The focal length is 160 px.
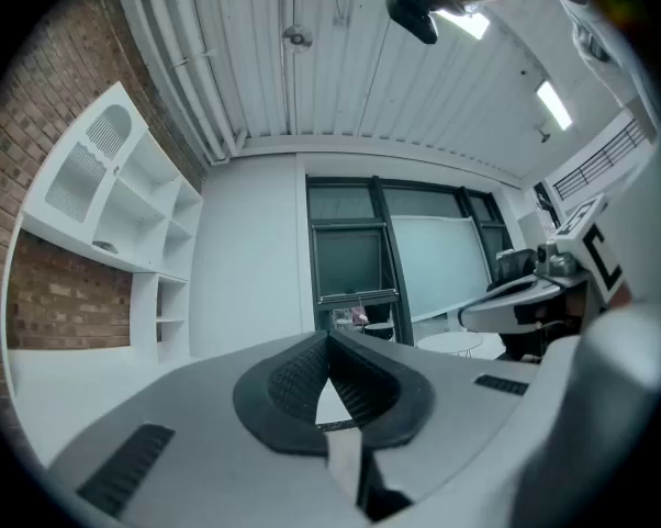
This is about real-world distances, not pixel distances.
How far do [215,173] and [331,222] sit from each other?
140.5cm

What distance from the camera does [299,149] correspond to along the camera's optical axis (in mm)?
1558

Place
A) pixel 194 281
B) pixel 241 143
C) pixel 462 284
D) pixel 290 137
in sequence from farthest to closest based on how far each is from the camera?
1. pixel 462 284
2. pixel 290 137
3. pixel 241 143
4. pixel 194 281

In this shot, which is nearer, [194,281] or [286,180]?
[194,281]

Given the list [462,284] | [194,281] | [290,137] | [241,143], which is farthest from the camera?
[462,284]

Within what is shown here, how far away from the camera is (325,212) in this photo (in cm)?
193.7

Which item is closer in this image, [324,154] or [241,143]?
[241,143]

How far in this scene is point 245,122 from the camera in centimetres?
128.3

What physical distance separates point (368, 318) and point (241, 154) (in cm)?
226.8

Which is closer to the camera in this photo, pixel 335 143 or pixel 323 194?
pixel 335 143

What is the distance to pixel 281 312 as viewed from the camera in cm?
123.1

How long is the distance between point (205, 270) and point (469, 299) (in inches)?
121.64

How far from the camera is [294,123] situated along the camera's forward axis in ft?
4.647

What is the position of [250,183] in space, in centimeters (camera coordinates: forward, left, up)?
(147.0, 80.9, 80.9)

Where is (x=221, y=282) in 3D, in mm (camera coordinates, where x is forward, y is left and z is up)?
(1214, 897, -162)

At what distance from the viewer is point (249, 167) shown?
4.991 feet

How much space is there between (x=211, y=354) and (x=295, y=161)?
6.588 ft

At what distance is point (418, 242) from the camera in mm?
1951

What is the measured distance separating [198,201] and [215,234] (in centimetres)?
35.9

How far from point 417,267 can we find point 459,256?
0.820 m

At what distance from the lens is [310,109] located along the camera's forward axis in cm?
128.1

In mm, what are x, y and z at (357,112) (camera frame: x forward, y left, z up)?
(1358, -293, 1612)

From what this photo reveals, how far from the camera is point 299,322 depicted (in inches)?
48.49
